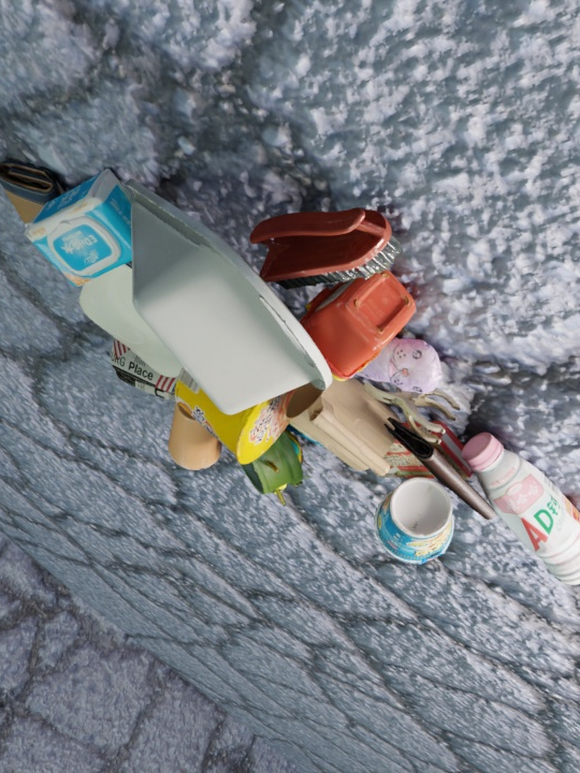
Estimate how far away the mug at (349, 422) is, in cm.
108.2
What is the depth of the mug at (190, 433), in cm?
136.8
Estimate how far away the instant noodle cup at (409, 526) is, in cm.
116.1
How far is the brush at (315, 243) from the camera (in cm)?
88.0
